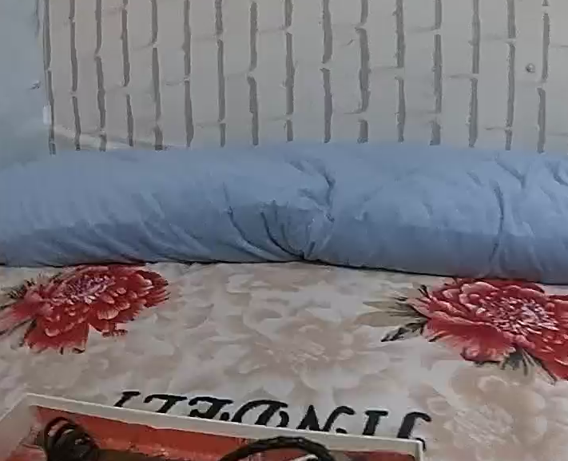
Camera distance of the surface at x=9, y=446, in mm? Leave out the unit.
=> 332
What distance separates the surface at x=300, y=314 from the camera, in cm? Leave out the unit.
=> 56.9
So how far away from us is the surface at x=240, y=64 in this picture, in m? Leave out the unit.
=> 1.087
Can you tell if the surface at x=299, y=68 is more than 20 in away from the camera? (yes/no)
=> Yes
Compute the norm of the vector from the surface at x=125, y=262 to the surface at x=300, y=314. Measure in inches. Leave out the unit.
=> 13.4
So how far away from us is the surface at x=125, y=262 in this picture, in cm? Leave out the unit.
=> 76.3
